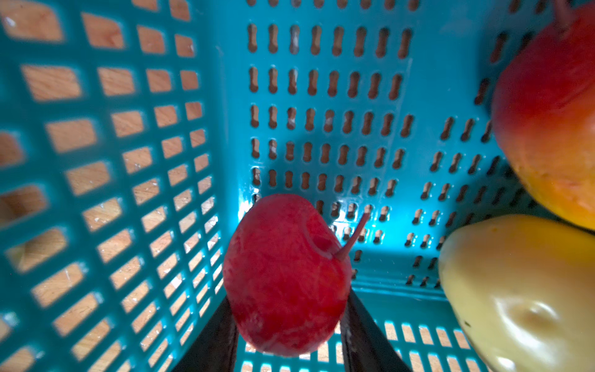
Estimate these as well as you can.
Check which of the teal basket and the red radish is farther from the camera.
The teal basket.
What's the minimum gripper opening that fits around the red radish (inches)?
1.9 in.
